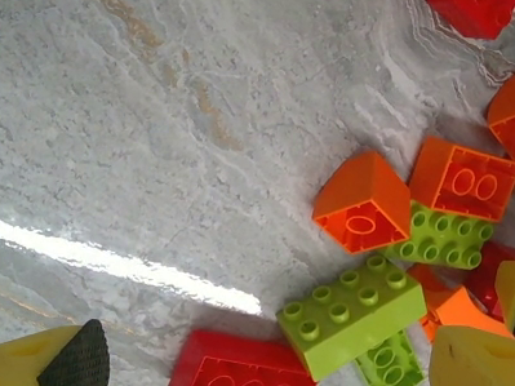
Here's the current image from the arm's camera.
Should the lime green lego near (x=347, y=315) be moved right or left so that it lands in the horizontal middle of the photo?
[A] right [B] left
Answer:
[B]
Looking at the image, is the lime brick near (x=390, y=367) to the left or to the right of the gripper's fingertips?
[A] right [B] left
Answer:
[A]
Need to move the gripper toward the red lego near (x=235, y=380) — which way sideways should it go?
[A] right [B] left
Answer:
[B]
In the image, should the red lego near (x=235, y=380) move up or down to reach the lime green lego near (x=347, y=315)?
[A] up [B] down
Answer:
[A]
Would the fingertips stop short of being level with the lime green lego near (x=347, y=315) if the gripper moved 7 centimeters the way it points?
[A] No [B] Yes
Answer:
[B]
